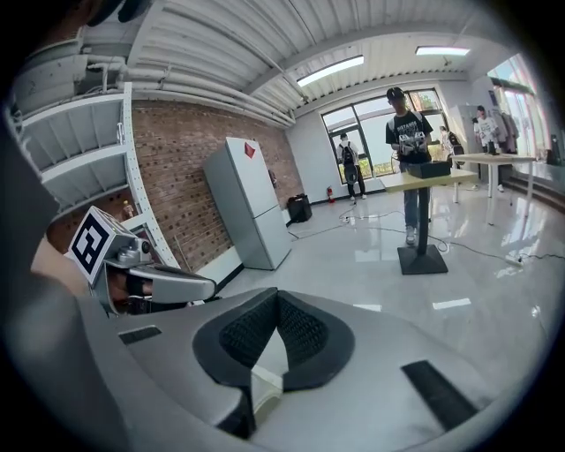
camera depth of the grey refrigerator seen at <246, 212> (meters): 1.32
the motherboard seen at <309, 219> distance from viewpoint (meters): motherboard not found
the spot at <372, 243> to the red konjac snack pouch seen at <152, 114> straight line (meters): no red konjac snack pouch in this image
